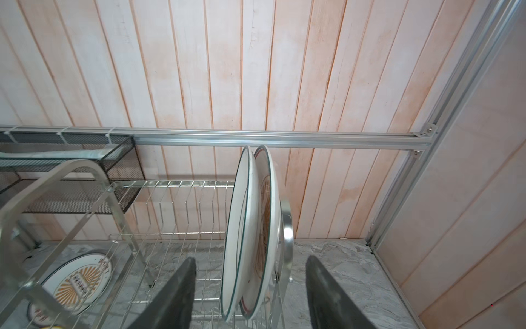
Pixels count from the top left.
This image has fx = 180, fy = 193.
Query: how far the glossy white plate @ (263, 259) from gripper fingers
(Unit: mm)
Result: 88
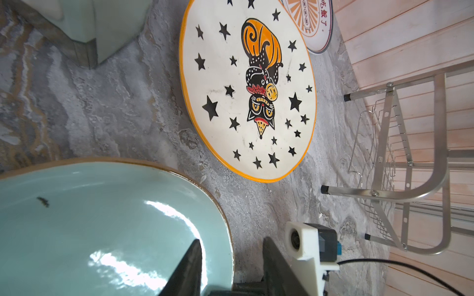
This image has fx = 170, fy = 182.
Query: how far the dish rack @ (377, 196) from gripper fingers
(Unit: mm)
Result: 280
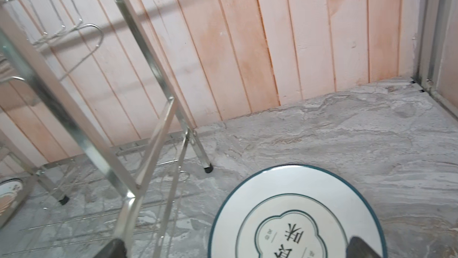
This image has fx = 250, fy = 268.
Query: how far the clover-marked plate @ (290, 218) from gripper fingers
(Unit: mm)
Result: 259
